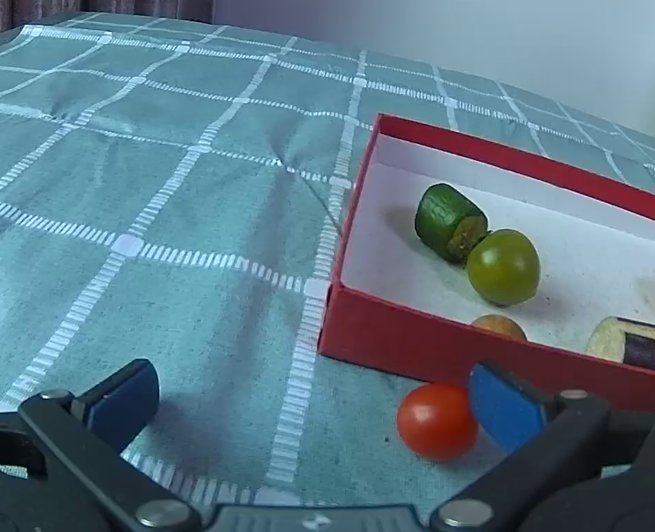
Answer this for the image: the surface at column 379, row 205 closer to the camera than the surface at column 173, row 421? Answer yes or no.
no
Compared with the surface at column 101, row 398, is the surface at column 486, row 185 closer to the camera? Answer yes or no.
no
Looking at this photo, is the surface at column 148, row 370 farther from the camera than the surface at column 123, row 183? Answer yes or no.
no
